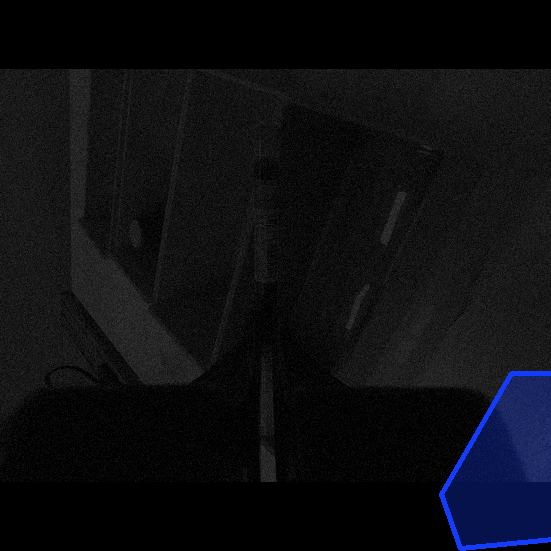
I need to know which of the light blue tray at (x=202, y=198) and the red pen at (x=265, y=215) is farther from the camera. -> The light blue tray.
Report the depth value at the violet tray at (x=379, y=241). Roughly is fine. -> Approximately 8 inches.
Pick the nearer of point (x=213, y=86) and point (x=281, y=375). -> Point (x=281, y=375).
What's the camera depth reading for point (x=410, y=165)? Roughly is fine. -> Approximately 7 inches.
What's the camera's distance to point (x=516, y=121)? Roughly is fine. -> Approximately 6 inches.
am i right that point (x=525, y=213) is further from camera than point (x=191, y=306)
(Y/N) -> N.
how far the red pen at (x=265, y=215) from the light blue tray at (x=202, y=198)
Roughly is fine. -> Approximately 5 inches.
